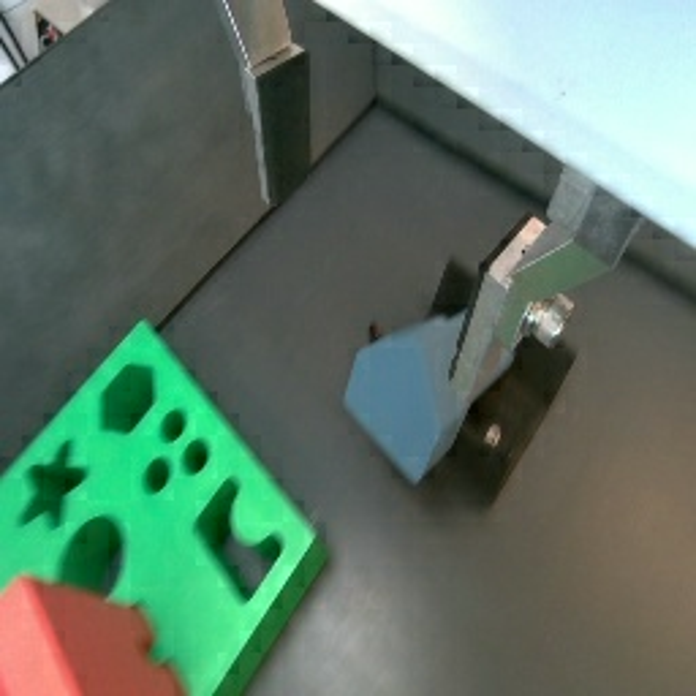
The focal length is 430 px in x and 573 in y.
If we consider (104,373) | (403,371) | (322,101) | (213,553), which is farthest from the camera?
(322,101)

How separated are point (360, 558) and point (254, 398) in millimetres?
148

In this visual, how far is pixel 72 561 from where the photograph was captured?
0.323 m

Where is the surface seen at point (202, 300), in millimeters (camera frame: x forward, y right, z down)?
(457, -147, -41)

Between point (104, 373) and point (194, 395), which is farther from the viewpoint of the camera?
point (104, 373)

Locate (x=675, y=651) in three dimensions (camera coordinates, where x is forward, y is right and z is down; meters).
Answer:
(0.273, 0.216, 0.145)

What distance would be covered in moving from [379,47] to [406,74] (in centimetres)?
4.9

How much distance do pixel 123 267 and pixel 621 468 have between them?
46.4 cm

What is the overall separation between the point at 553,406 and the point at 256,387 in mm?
260

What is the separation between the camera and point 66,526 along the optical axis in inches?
12.74

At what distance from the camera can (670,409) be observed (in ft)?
1.091

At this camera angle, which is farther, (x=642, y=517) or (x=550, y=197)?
(x=550, y=197)

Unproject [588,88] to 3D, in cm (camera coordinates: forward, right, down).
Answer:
(6.3, 3.7, -2.9)

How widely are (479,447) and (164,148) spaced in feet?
1.225

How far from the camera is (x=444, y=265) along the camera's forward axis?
1.390ft

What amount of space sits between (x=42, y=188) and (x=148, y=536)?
270 millimetres

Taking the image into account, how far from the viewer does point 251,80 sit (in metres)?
0.148

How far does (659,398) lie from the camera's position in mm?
337

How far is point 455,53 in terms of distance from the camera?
75mm

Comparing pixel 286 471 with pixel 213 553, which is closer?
pixel 213 553

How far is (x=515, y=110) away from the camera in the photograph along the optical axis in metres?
0.071

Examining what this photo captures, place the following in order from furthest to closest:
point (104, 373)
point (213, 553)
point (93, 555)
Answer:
point (104, 373), point (93, 555), point (213, 553)

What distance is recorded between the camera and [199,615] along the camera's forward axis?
0.282 metres
